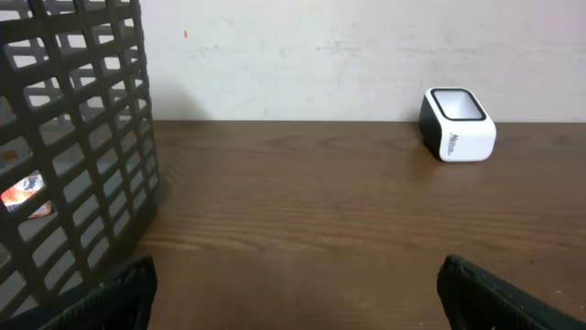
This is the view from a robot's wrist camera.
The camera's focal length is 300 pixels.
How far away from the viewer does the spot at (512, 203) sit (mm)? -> 389 millimeters
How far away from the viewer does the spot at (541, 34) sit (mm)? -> 531 millimeters
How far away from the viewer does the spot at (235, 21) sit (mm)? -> 523 millimeters
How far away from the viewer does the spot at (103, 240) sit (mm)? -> 277 millimeters
